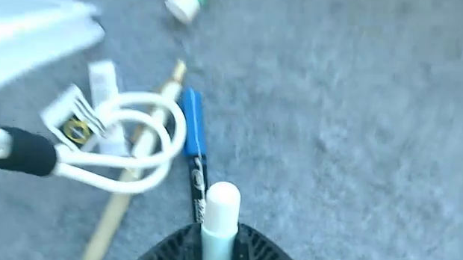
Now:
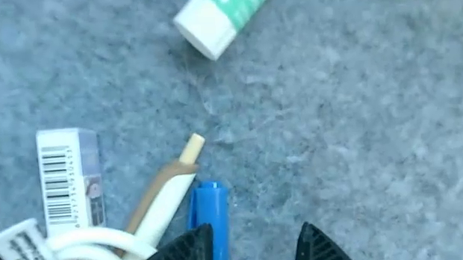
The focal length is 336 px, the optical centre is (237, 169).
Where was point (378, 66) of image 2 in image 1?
[283, 19]
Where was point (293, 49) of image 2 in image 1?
[234, 15]
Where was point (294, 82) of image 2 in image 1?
[236, 32]
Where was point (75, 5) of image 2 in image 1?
[110, 4]
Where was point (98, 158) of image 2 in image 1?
[123, 84]
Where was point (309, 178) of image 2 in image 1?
[249, 84]
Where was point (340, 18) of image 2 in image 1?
out of view
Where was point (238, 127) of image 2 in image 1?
[205, 59]
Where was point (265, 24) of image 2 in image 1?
[217, 4]
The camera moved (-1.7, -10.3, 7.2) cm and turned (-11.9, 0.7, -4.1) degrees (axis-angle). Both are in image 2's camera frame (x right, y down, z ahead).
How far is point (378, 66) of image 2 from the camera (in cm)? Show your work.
Same point in image 1: (283, 19)
Lens distortion: small
With the camera's turn undone = (283, 19) rotated by (11.9, -0.7, 4.1) degrees = (299, -70)
Shift in y = -70 - 66 = -136 px
Pixels from centre = -70 - 169 = -239 px
Depth = (focal length · move down - pixels from centre · move ahead) / shift = (336 · (-10.3) - (-239) · 7.2) / (-136) = (-3460.8 - (-1720.8)) / (-136) = -1740 / (-136) = 12.8 cm
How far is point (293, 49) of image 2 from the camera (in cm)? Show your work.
Same point in image 1: (234, 15)
Lens distortion: small
With the camera's turn undone = (234, 15) rotated by (11.9, -0.7, 4.1) degrees = (244, -80)
Shift in y = -80 - 49 = -129 px
Pixels from centre = -80 - 169 = -249 px
Depth = (focal length · move down - pixels from centre · move ahead) / shift = (336 · (-10.3) - (-249) · 7.2) / (-129) = (-3460.8 - (-1792.8)) / (-129) = -1668 / (-129) = 12.9 cm
